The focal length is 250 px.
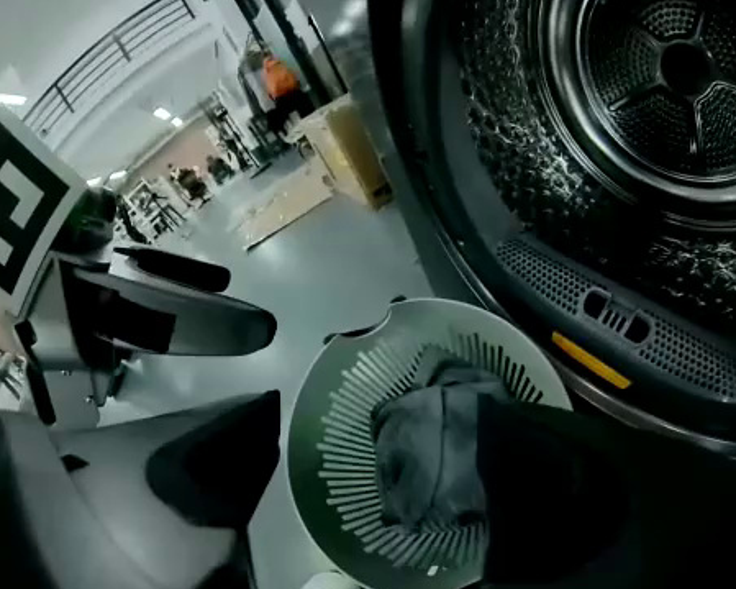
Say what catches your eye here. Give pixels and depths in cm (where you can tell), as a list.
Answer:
- garment (435,456): 31.8 cm
- basket (346,470)

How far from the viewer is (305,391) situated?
339 millimetres

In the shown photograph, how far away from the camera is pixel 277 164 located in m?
2.928

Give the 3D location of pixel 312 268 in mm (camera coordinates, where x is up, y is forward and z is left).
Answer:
(113, 1059, 243)

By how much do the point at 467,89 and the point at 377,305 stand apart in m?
0.613

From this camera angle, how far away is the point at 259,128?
10.612ft

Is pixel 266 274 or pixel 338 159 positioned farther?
pixel 266 274

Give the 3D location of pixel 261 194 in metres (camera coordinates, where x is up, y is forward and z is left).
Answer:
(0.986, 2.252, 1.072)

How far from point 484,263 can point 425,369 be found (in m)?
0.221

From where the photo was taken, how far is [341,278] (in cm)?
93.4

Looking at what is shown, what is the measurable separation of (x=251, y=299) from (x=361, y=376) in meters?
0.893

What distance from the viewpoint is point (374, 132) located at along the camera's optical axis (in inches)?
9.97

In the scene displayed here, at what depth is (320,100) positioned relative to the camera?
2.325 meters

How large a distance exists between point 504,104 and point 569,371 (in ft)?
1.443

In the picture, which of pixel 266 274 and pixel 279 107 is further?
pixel 279 107

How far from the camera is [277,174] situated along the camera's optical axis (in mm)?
2524

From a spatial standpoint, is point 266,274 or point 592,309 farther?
point 266,274

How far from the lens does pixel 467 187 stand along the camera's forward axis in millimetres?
235
